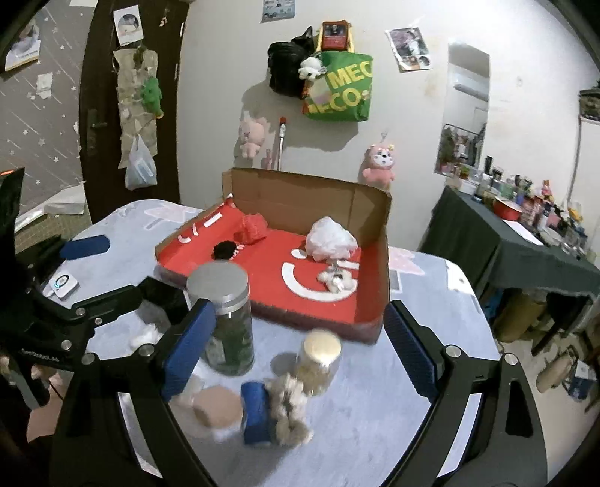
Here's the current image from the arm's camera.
Q1. Between the beige fluffy toy seen at (x=289, y=408) and the red floor seen at (x=274, y=296), what's the distance? A rough figure will do. Use a full sentence.
A1. The beige fluffy toy seen at (x=289, y=408) and the red floor seen at (x=274, y=296) are 18 cm apart.

Q2. I want to know how far the beige fluffy toy seen at (x=289, y=408) is from the camera. A rough figure will do. Use a full sentence.
A2. The range from the camera to the beige fluffy toy seen at (x=289, y=408) is 18 cm.

Q3. Is the separation between the bow seen at (x=336, y=279) and the camera under 50 cm? (Y/N)
A3. Y

Q4. From the camera, how far is the small jar seen at (x=319, y=360)? A rough figure will do. Use a full sentence.
A4. From the viewpoint of this photo, the small jar seen at (x=319, y=360) is 18 cm away.

Q5. Between the spot at pixel (x=291, y=327) and the metal lid seen at (x=219, y=281), what's the distance? A rough figure will do. Use a full sentence.
A5. The distance of the spot at pixel (x=291, y=327) from the metal lid seen at (x=219, y=281) is about 15 cm.

Q6. In this picture, how far from the camera is the spot at pixel (x=325, y=336)? A rough figure will do. Use a full sentence.
A6. The scene depth at the spot at pixel (x=325, y=336) is 20 cm.

